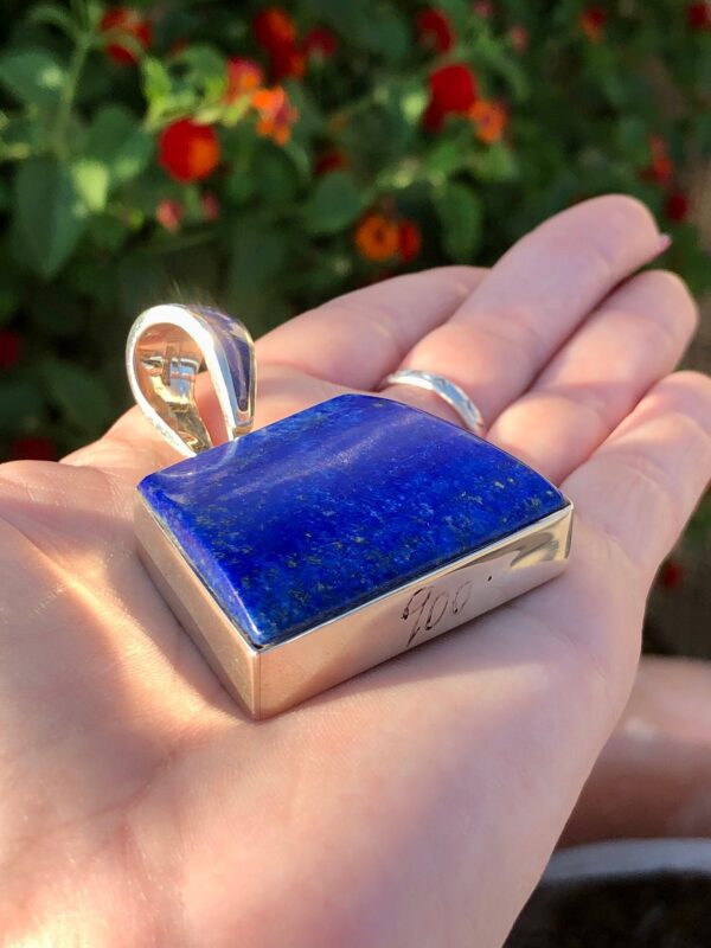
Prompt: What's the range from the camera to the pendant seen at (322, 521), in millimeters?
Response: 141 millimeters

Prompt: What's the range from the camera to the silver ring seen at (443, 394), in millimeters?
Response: 184 millimeters

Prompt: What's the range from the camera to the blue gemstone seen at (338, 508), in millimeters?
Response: 142 millimeters

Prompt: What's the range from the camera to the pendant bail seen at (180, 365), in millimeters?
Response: 175 millimeters

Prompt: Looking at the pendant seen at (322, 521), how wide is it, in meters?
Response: 0.032 meters

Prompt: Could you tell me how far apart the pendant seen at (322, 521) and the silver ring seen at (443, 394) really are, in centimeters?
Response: 4.8 centimeters

